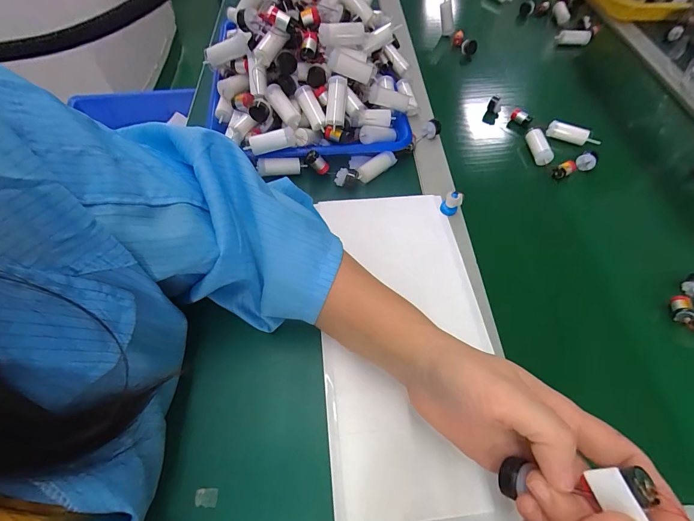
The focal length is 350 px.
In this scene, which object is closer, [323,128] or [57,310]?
[57,310]

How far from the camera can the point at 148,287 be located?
22.0 centimetres

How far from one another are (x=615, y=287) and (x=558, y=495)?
29.38 inches

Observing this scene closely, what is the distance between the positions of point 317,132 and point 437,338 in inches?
11.47

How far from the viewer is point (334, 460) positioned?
26.5 centimetres

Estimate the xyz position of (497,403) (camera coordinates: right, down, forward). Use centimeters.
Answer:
(7.5, 7.2, 17.4)

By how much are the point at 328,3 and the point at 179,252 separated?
345mm

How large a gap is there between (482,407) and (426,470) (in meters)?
0.112

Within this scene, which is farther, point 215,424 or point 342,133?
point 342,133

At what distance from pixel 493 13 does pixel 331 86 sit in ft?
1.920

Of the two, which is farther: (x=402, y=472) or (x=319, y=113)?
(x=319, y=113)

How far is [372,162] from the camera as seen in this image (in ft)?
1.362

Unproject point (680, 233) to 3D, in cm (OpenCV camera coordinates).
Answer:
(61.5, -5.0, 64.0)

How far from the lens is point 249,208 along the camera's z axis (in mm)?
256

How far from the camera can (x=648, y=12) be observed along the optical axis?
0.673 metres

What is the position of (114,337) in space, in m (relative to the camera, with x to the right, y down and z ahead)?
(-0.128, 0.042, 0.191)

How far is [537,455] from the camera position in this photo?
0.550ft

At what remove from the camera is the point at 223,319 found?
0.332m

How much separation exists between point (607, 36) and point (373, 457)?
2.852 feet

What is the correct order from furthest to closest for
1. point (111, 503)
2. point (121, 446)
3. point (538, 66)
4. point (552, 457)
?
point (538, 66), point (121, 446), point (111, 503), point (552, 457)

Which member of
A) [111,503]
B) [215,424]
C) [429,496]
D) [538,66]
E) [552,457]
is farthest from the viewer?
[538,66]

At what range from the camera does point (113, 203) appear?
0.202 metres

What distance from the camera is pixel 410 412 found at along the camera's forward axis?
0.901ft
